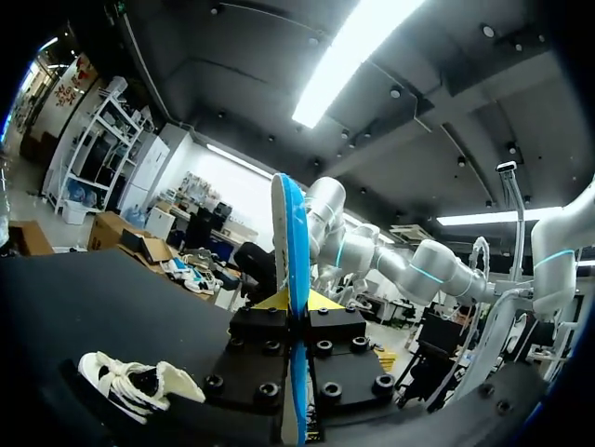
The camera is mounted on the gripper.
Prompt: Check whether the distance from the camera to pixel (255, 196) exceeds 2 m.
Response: Yes.

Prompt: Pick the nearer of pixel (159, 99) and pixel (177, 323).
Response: Pixel (177, 323).

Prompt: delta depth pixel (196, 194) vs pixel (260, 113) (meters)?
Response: 0.80 m.

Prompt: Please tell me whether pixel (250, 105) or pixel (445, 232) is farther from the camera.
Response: Pixel (445, 232).

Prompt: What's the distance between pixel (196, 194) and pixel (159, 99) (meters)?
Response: 2.60 m.

